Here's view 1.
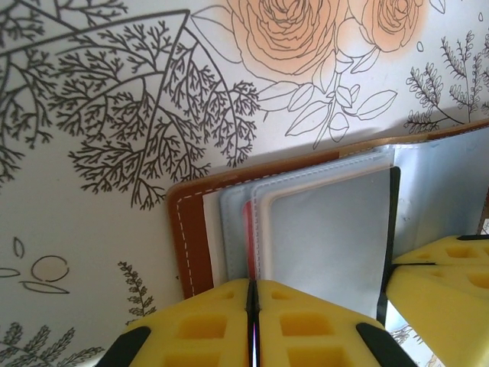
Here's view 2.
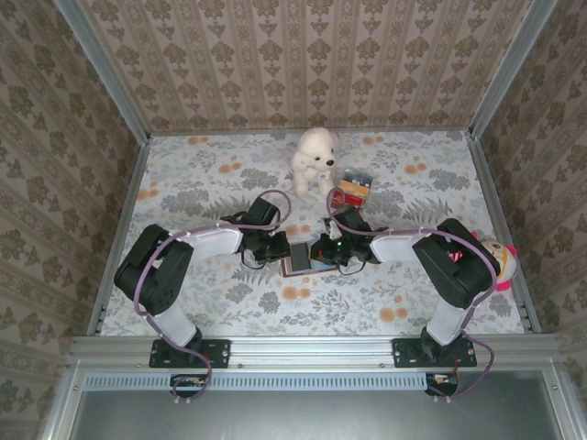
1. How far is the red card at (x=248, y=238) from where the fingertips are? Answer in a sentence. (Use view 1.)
Measured at the fingertips, my distance to the red card at (x=248, y=238) is 19 mm.
